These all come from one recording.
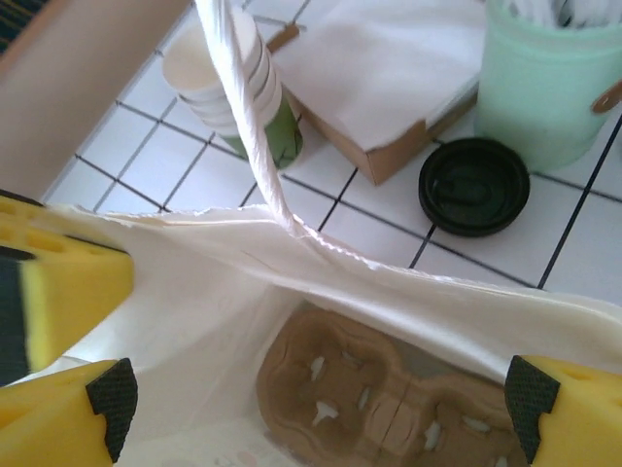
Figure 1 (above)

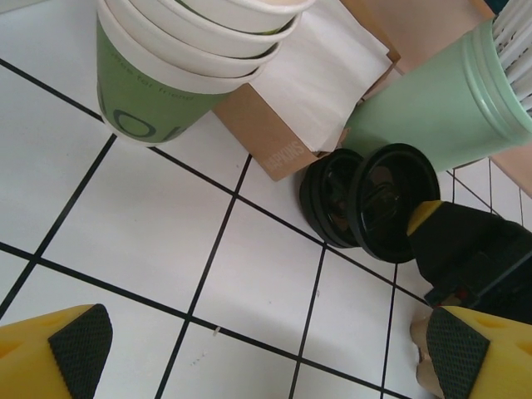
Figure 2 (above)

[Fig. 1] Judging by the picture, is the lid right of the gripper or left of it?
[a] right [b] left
a
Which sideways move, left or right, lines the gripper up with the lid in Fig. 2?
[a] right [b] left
a
